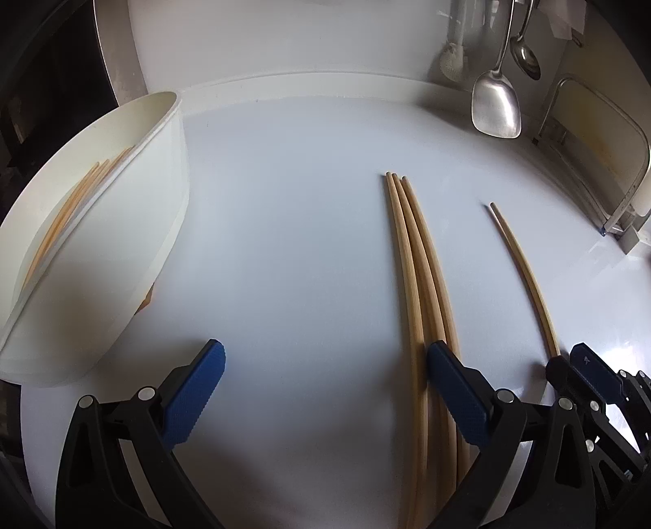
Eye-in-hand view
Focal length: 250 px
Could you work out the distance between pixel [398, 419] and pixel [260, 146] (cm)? Roughly 24.3 centimeters
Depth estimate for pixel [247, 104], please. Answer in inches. Roughly 11.4 inches
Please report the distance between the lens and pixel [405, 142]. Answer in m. Roughly 0.223 meters
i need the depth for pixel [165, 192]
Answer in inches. Roughly 4.5 inches
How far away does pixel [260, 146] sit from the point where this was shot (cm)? Roughly 21.5 centimeters
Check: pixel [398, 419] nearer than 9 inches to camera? Yes
